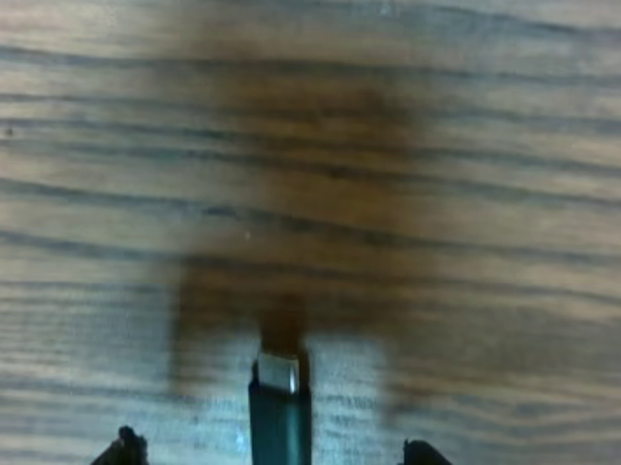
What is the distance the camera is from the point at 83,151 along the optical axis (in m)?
0.10

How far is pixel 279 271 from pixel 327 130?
0.03 metres

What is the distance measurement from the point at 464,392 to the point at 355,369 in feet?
0.07

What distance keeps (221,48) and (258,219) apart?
0.03 meters

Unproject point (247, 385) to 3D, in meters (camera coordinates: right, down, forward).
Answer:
(-0.012, 0.029, 0.106)

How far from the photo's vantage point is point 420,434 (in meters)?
0.11

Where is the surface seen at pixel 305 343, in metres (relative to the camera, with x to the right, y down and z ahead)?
(-0.001, 0.020, 0.104)

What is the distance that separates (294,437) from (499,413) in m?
0.04

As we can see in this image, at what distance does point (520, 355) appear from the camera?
104 mm

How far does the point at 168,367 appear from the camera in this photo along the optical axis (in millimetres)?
105

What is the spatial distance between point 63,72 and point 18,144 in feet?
0.05

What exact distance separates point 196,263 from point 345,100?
1.48 inches

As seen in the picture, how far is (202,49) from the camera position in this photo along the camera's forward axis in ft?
0.30

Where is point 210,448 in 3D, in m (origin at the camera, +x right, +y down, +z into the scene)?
(-0.020, 0.043, 0.110)

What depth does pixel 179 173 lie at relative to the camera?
0.315 ft

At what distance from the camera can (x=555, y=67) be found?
0.300ft

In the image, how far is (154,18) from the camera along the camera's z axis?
0.09 metres

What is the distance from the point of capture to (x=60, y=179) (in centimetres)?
9.6
